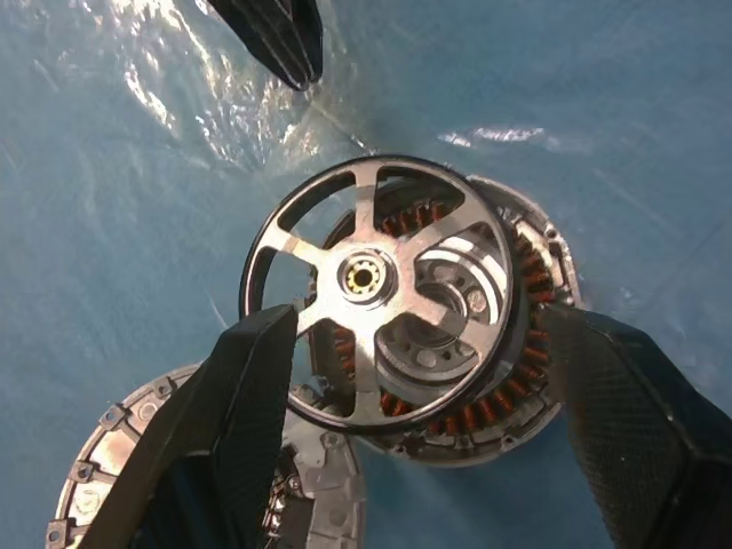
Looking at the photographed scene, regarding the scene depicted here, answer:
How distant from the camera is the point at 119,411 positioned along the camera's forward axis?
0.153m

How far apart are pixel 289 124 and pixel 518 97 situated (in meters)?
0.108

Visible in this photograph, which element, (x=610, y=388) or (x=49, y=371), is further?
(x=49, y=371)

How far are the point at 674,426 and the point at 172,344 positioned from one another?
0.752 ft

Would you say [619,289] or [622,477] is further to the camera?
[619,289]

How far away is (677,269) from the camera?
15.5 cm

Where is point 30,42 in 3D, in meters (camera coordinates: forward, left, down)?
(0.314, 0.244, -0.172)

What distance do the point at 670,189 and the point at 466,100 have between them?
86 millimetres

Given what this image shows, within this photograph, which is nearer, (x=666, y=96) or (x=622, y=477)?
(x=622, y=477)

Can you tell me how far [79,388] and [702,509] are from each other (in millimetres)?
296

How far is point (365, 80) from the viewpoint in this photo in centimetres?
21.0

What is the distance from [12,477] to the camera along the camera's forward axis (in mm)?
274

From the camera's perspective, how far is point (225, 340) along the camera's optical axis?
0.080 metres

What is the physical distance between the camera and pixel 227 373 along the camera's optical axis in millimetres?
71

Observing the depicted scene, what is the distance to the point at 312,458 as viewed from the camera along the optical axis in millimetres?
145

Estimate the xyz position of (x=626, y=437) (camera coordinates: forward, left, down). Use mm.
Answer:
(71, -41, 25)

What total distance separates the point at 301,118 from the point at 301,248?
0.411 ft

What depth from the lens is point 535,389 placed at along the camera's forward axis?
0.438 feet

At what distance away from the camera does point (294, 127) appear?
8.70 inches

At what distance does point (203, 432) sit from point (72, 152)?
29.8 cm

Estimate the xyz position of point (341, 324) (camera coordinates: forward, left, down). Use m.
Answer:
(0.121, 0.007, 0.012)

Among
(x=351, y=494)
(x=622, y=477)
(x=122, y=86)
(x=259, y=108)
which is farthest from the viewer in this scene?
(x=122, y=86)

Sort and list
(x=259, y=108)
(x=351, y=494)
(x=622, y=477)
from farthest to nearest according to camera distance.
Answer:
(x=259, y=108) → (x=351, y=494) → (x=622, y=477)
